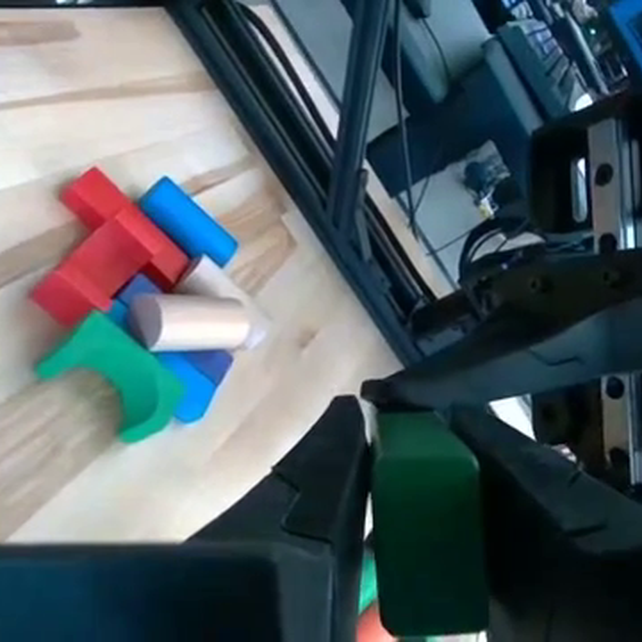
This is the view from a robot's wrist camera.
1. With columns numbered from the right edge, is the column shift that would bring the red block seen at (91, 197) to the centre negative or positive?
negative
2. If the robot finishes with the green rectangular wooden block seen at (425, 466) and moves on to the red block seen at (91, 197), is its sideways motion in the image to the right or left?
left
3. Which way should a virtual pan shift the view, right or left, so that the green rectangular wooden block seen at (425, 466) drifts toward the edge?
left
